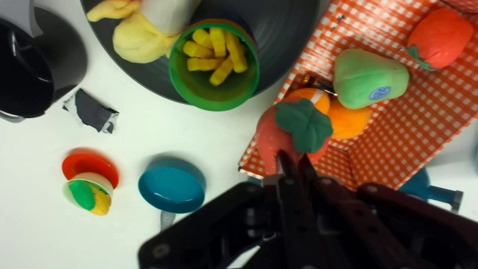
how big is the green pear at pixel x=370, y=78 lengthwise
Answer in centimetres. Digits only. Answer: 8.0
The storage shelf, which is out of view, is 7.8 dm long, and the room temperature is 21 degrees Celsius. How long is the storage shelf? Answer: The storage shelf is 7.8 dm long.
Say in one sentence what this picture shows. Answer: A black gripper is over a white surface with toy food, colorful cookware and an orange-and-white checkered container.
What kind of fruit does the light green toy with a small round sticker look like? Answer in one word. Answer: Pear
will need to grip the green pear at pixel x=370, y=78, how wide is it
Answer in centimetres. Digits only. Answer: 5.5
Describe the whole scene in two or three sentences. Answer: Toy food and dishes are spread over a white surface, with a black gripper reaching in from the bottom. On the right, toy fruits lie in and around a container with an orange-and-white checkered pattern. On the left are a dark round pan, a green container of yellow sticks, a blue pan, a red cup and a black pot.
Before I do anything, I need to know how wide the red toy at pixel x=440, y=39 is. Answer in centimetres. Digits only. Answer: 5.0
